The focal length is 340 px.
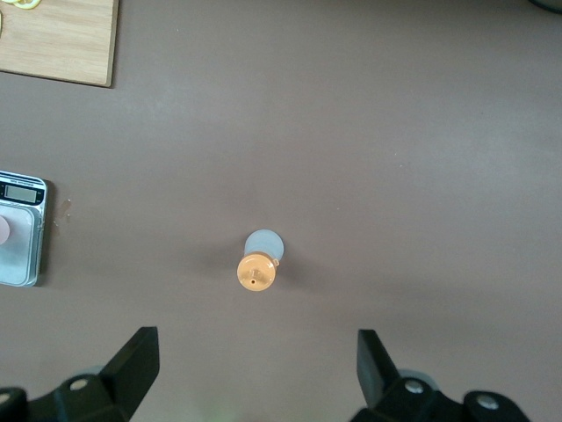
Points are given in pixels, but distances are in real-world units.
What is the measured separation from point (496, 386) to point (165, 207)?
718 mm

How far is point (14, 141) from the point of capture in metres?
0.61

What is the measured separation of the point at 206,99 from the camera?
23.50 inches

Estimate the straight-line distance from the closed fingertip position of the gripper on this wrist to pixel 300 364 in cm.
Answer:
54.3

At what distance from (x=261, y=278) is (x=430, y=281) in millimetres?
347

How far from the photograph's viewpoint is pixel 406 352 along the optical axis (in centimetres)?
64.7

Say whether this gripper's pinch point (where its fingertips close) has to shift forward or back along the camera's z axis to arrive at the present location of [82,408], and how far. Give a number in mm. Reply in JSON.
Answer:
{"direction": "back", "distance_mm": 68}

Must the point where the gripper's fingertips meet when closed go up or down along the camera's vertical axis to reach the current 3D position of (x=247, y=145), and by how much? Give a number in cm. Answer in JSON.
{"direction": "up", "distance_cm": 17.9}

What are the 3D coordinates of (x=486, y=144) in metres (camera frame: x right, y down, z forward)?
(0.361, -0.121, 0.599)

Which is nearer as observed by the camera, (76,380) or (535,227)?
(76,380)

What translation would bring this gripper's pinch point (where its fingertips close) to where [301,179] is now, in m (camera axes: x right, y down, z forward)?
(0.044, -0.119, 0.447)

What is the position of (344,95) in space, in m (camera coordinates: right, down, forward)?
(0.107, -0.205, 0.592)

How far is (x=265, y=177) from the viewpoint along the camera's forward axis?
0.61 meters

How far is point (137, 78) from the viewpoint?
0.59 metres

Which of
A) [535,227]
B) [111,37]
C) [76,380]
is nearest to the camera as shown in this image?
[76,380]

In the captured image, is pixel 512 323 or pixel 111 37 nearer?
pixel 111 37

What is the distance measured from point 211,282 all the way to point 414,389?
567 millimetres

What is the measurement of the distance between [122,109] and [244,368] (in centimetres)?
53.3

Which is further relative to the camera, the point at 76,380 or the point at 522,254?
the point at 522,254

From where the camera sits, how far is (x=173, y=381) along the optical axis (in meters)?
0.66

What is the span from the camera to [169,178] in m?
0.61

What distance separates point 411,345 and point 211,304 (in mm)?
389

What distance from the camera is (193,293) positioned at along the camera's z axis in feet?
2.10

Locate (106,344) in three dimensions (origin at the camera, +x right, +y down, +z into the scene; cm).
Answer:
(-34.2, 25.5, 65.3)

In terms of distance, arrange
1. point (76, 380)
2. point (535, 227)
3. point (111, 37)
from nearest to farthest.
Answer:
1. point (76, 380)
2. point (111, 37)
3. point (535, 227)

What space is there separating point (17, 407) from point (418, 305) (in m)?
0.64

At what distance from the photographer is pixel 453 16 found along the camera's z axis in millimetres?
575
